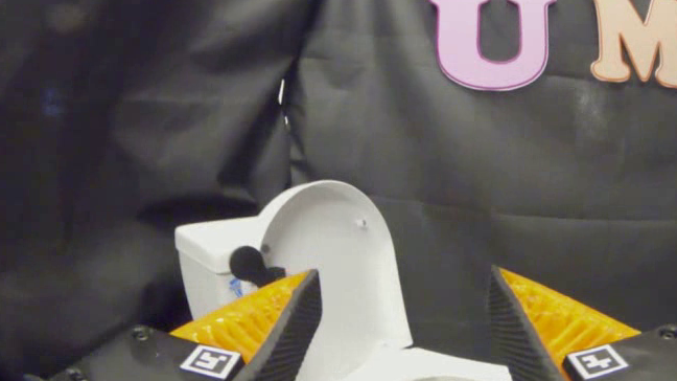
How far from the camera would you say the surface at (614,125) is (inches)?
The surface at (614,125) sits about 22.2 inches away.

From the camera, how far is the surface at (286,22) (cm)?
I'd say 69.7 centimeters.

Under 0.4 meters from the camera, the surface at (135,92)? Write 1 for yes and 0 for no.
0

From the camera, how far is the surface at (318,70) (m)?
0.792 meters.

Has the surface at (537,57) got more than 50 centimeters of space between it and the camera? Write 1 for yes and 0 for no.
1

